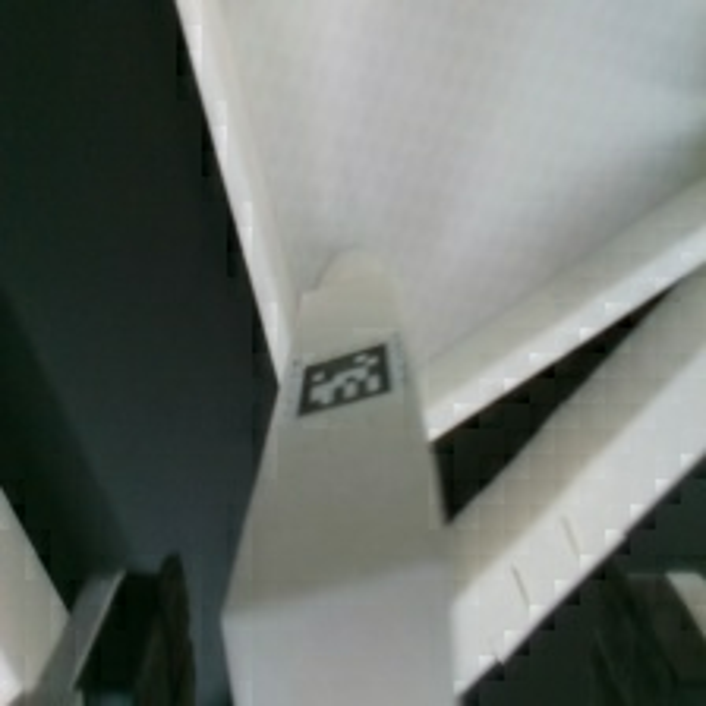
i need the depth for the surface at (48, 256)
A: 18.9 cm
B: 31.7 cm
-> A
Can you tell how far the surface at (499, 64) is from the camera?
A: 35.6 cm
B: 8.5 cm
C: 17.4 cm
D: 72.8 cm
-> C
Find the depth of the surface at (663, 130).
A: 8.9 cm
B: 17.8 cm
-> B
